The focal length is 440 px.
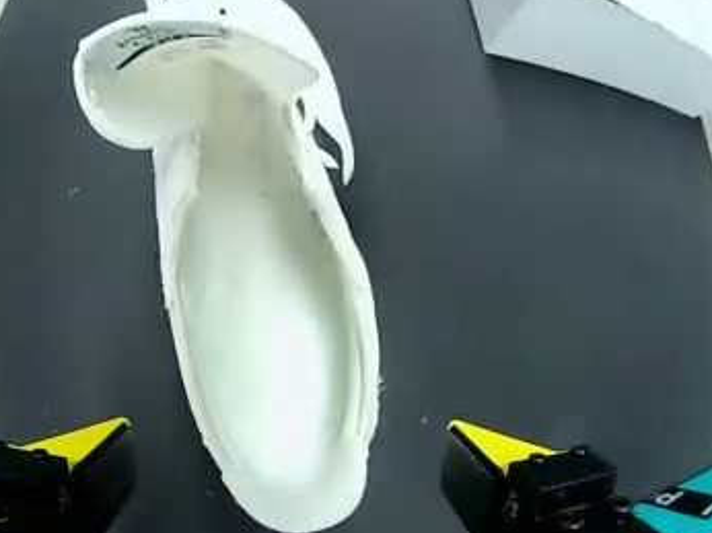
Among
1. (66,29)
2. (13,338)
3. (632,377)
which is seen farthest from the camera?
(632,377)

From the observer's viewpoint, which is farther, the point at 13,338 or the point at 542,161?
the point at 542,161

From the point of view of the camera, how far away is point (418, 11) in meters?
0.291

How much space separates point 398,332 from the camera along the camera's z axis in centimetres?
25.5

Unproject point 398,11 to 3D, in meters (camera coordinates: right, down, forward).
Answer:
(0.038, -0.191, 0.287)

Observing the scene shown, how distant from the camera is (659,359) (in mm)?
300

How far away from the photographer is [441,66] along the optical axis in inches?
11.30

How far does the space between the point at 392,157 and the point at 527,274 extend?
119 millimetres

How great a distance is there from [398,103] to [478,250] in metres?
0.108

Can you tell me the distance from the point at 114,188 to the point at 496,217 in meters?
0.243

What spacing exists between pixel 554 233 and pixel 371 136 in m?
0.145

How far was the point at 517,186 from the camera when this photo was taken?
0.937 feet

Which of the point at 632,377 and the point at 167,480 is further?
the point at 632,377

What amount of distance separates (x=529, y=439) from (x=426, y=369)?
96mm

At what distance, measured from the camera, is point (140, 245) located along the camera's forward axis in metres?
0.230

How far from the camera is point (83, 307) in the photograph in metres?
0.218

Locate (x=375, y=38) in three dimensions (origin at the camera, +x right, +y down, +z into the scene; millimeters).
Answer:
(18, -161, 279)

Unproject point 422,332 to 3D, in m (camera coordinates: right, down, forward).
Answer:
(0.041, 0.039, 0.258)

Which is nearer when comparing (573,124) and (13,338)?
(13,338)

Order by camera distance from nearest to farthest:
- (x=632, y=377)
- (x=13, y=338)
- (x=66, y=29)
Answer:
(x=13, y=338), (x=66, y=29), (x=632, y=377)

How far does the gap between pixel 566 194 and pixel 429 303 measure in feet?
0.460

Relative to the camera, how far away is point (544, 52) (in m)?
0.288

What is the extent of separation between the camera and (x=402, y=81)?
0.279 metres
